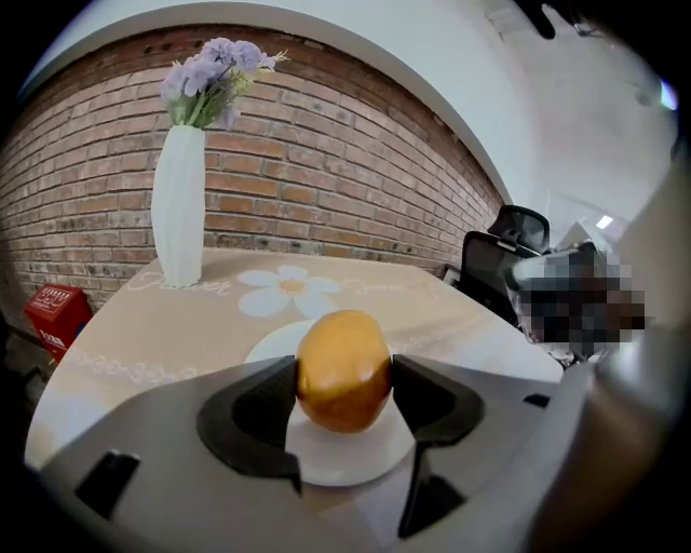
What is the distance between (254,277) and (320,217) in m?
0.36

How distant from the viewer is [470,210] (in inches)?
35.62

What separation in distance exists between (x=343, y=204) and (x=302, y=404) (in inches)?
23.12

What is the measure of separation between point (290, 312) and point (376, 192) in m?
0.57

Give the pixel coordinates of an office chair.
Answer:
(507, 259)

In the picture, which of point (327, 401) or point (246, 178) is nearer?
point (327, 401)

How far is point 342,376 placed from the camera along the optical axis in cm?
7.1

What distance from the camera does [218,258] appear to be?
28.8 cm

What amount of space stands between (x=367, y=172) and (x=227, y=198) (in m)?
0.48

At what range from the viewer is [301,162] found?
438mm

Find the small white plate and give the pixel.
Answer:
(355, 457)

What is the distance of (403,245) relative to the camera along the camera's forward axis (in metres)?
0.77

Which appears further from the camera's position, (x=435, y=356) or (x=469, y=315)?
(x=469, y=315)

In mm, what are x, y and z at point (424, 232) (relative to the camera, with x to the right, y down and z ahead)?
(422, -233, 801)

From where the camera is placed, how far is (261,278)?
26.7 centimetres

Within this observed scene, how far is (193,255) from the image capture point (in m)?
0.18

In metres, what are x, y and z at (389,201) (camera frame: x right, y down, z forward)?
(0.182, -0.312, 0.630)

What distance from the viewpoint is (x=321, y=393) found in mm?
69

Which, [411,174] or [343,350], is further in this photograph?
[411,174]
